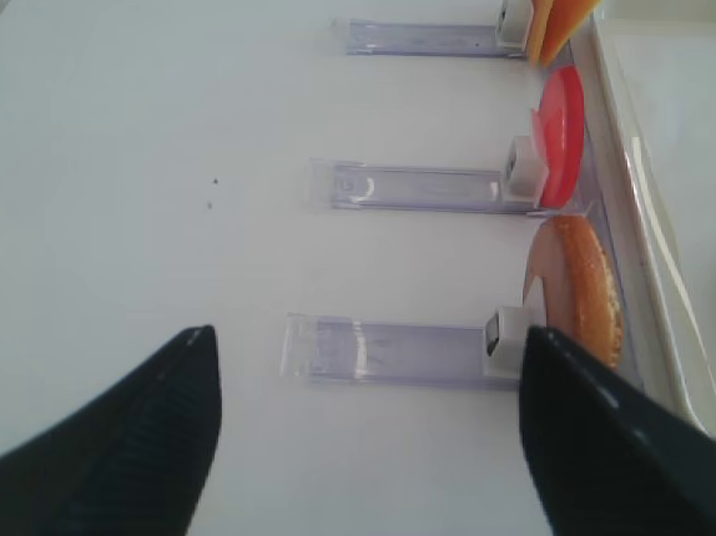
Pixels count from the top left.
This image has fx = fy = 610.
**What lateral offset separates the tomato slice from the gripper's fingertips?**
Right 11.2 centimeters.

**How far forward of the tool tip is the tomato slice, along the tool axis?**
24.2 centimeters.

